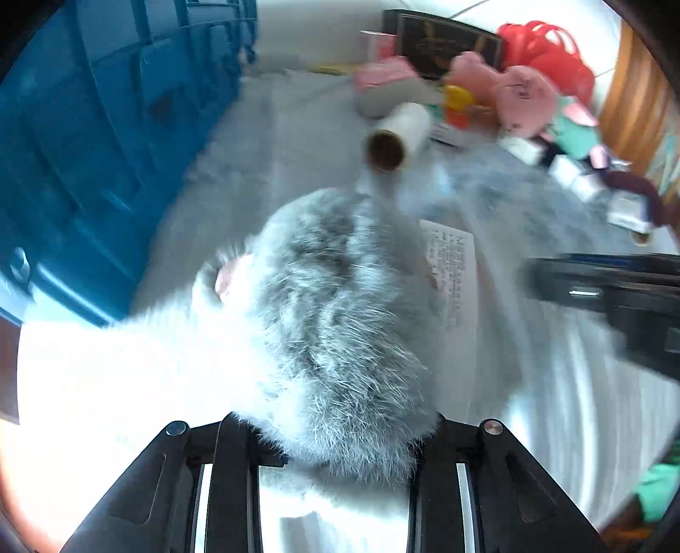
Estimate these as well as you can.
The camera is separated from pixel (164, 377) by 13 centimeters.
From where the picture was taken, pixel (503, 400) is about 12 centimeters away.
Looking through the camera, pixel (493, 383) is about 13 centimeters away.
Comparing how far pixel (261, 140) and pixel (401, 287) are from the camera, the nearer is pixel (401, 287).
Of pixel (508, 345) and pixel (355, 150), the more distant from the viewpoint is pixel (355, 150).
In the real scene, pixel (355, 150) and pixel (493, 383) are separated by 24 centimeters, point to point.
